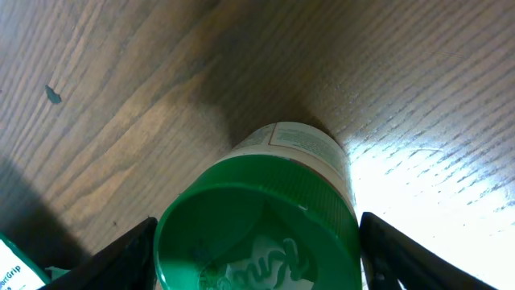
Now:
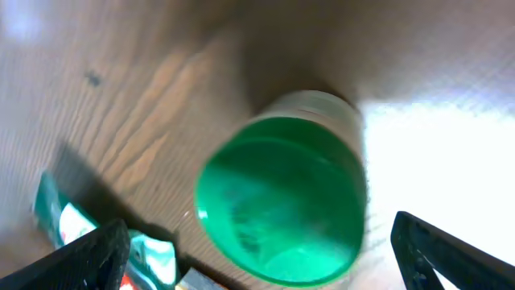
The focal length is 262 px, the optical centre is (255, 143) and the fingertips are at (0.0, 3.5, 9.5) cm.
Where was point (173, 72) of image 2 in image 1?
[149, 100]
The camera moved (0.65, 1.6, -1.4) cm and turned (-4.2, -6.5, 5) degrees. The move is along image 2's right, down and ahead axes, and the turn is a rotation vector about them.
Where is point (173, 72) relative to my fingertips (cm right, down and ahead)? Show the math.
In image 1: (149, 100)
Lens distortion: small
Without the rotation = (149, 100) rotated by (4.2, 6.5, -5) degrees = (177, 90)
Disparity in y = 90 − 72 = 18 px
Pixels from centre = 90 − 143 = -53 px
Depth = (focal length × move down − pixels from centre × move ahead) / disparity = (262 × 1.6 − (-53) × (-1.4)) / 18 = (419.2 − 74.2) / 18 = 345 / 18 = 19.2 cm
Right of the camera = (x − centre x) × depth / focal length = (173 − 255) × 19.2 / 262 = -6.0 cm
Down from the camera = (y − centre y) × depth / focal length = (72 − 143) × 19.2 / 262 = -5.2 cm
Offset = (right, down, depth) − fingertips = (-6.0, -5.2, 19.2) − (0.0, 3.5, 9.5) = (-6.0, -8.7, 9.7) cm
Between the fingers? no
